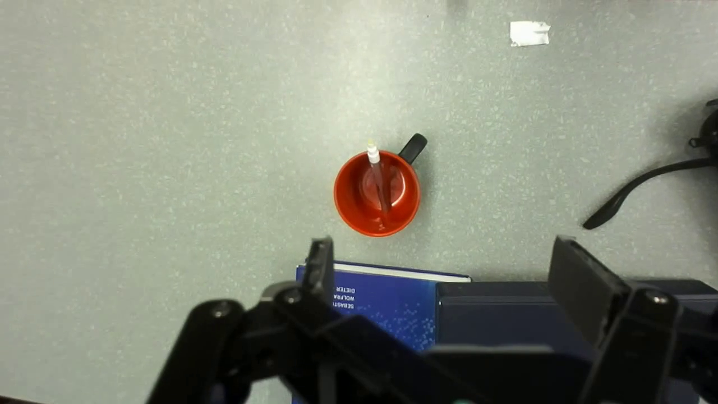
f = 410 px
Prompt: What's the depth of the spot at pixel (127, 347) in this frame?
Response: About 606 mm.

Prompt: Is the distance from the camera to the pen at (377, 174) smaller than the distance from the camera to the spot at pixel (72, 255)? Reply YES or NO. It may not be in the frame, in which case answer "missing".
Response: YES

